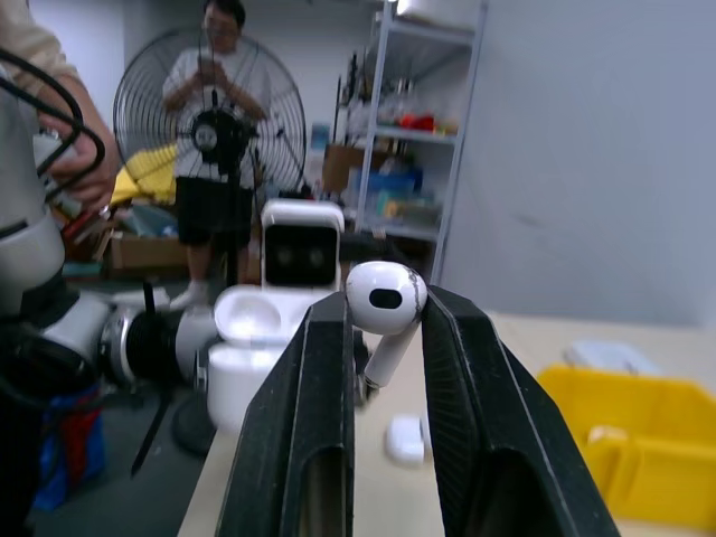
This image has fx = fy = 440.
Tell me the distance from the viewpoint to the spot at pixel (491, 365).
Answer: 2.7 in.
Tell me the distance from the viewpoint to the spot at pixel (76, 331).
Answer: 12.3 in.
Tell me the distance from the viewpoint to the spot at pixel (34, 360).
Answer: 11.5 in.
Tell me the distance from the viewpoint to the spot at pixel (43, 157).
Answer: 12.4 in.
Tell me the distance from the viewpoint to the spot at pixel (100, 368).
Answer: 12.5 in.
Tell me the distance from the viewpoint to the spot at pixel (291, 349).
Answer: 2.9 in.
